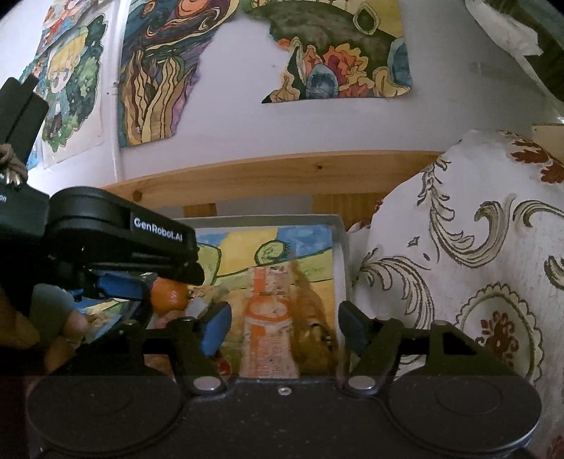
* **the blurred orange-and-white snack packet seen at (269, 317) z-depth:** 17.3 centimeters
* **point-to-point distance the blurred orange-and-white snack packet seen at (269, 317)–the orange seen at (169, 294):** 8.4 centimeters
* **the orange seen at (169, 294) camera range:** 19.2 centimeters
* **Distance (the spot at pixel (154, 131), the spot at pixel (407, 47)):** 45.6 centimeters
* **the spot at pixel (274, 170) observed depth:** 33.3 centimeters
